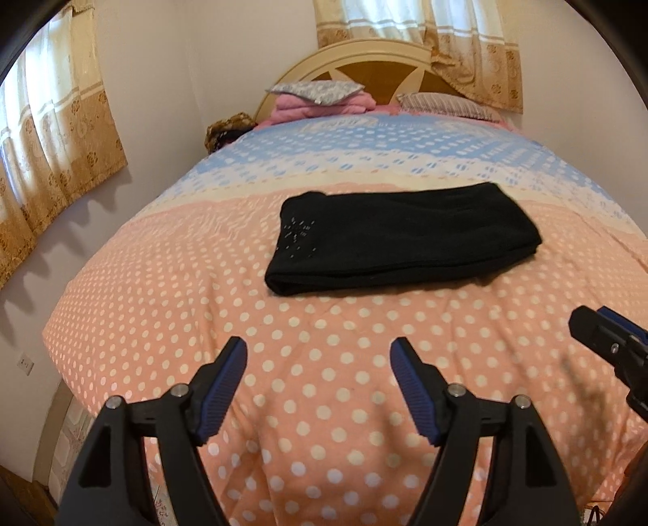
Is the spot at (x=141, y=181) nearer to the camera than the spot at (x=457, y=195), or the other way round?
The spot at (x=457, y=195)

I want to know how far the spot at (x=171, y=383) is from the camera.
Roughly 0.183 m

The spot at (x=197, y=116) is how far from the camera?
Roughly 1.579 m

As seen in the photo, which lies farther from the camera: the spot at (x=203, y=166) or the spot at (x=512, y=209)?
The spot at (x=203, y=166)

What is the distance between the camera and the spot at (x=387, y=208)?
Roughly 0.292 m

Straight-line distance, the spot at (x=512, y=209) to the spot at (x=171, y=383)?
Roughly 0.415 m

